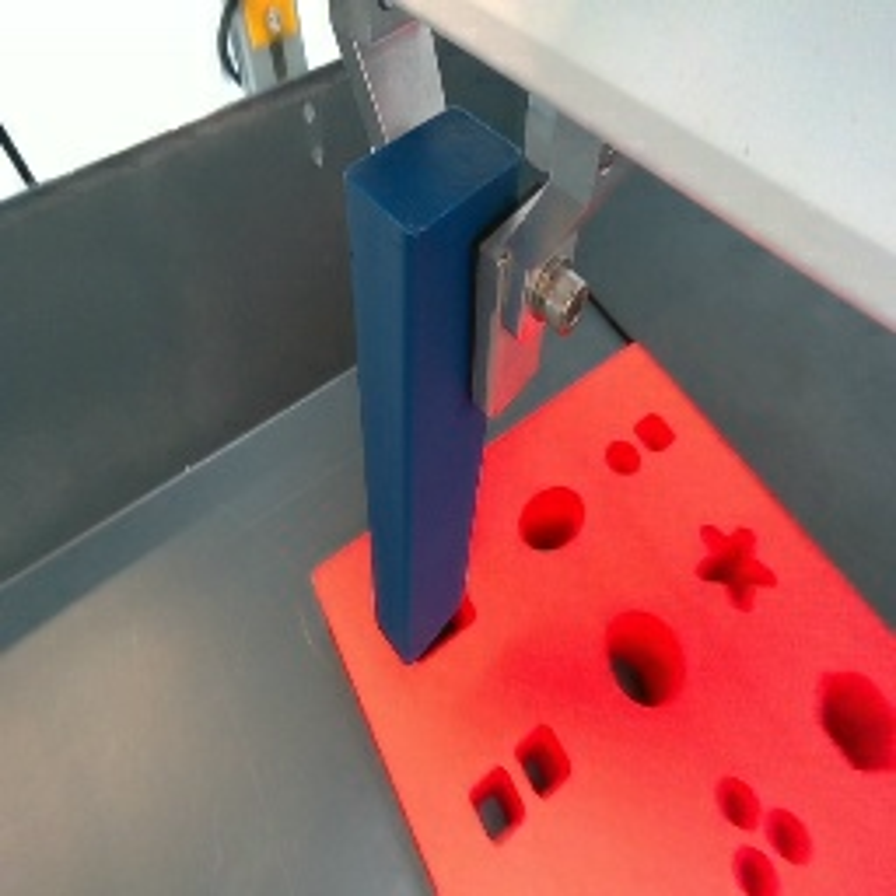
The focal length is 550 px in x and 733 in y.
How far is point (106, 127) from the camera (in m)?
0.366
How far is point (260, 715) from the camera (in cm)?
29.8
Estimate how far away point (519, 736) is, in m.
0.244
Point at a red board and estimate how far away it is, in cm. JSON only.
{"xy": [649, 680], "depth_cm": 28.8}
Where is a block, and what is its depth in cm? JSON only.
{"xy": [421, 208], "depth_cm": 10.6}
